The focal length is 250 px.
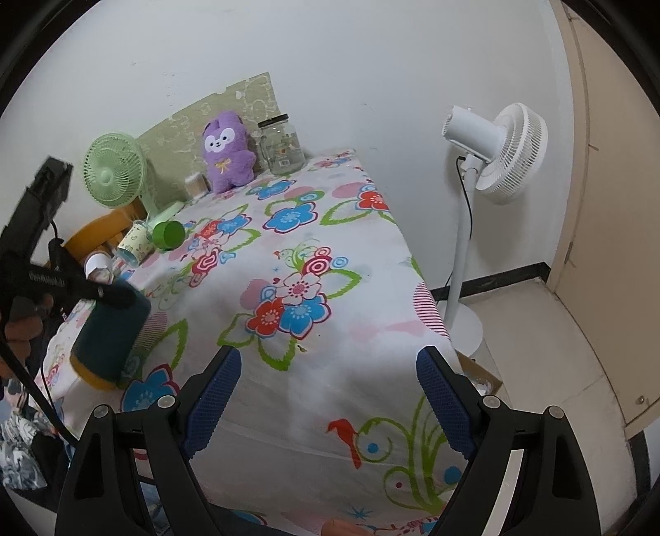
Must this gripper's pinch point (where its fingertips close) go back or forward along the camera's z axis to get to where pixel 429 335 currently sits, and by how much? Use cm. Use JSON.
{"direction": "forward", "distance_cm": 2.1}

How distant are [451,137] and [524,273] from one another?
87.5 cm

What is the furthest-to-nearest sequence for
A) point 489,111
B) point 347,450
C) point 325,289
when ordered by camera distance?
point 489,111 → point 325,289 → point 347,450

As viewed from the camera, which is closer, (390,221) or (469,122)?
(390,221)

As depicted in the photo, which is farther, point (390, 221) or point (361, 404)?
point (390, 221)

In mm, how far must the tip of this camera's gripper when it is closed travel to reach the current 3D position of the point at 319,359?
33

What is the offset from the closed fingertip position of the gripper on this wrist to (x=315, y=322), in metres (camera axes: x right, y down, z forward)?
(-0.010, -0.006, 0.055)

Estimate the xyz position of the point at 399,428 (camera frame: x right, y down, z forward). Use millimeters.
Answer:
(37, 76, 112)

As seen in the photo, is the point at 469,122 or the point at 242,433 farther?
the point at 469,122

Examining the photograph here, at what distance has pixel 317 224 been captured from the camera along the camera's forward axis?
0.302 meters

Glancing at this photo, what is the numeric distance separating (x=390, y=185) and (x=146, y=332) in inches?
28.07

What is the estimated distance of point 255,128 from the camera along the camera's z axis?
59.2 centimetres

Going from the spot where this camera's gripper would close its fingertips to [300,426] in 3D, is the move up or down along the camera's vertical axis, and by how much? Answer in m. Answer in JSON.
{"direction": "down", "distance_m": 0.045}

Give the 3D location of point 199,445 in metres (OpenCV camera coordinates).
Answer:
(-0.042, 0.054, 0.063)

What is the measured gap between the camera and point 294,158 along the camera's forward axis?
1.728 ft

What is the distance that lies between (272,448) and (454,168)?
0.830 m

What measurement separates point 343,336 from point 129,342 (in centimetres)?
20.7

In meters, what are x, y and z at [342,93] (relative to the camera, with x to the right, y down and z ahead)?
(0.040, -0.500, 0.541)

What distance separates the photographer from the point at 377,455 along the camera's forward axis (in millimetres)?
104

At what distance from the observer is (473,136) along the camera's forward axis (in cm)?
44.9

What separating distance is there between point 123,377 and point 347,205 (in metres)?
0.337

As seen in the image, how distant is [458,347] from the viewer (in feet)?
2.800

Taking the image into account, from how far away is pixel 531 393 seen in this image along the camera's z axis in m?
0.618

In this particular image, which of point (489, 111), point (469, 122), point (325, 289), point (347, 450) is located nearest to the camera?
point (347, 450)

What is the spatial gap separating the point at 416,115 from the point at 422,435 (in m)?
0.748

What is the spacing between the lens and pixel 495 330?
86.5cm

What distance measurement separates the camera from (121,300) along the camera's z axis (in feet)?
0.557
